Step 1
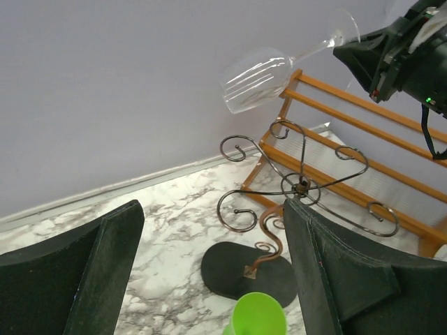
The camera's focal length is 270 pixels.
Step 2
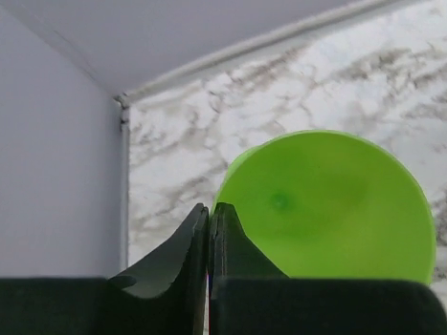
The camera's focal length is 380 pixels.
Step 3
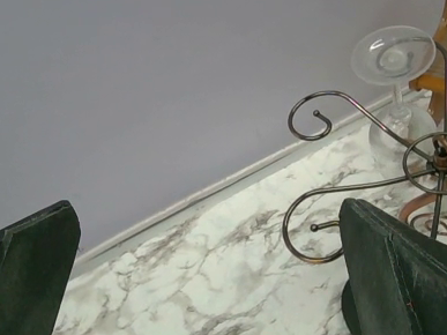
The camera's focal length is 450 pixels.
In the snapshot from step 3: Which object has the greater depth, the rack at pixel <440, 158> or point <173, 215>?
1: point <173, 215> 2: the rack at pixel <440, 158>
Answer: 1
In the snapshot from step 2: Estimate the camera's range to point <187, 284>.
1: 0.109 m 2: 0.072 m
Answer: 2
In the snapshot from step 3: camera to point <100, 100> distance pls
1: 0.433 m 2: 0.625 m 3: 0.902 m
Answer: 2
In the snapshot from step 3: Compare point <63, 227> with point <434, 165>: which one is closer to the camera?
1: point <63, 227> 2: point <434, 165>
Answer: 1
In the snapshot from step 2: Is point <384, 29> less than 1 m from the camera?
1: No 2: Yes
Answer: 2
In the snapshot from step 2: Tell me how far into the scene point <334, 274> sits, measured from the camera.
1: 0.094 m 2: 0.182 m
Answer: 2
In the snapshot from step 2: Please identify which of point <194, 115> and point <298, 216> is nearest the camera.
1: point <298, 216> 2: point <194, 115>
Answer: 1
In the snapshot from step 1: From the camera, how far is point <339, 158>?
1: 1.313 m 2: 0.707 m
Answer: 2
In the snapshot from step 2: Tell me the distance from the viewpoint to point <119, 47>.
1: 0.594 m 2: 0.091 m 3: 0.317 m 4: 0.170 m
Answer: 1
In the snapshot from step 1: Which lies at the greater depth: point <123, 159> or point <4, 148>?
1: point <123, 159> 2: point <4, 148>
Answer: 1
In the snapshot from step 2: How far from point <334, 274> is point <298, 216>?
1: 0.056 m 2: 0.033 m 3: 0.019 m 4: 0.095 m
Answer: 2
